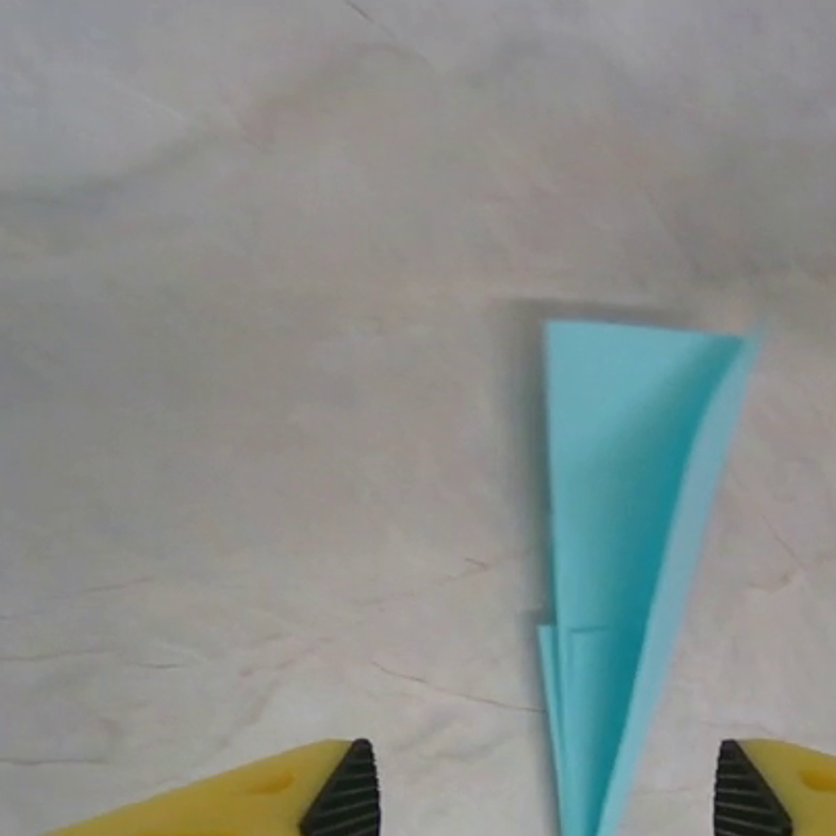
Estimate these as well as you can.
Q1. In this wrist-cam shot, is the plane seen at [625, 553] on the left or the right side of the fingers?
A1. Right.

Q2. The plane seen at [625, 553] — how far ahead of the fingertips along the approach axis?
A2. 6.6 inches.

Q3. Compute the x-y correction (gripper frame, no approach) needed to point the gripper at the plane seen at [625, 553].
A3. Right: 1.1 inches; down: 2.8 inches.

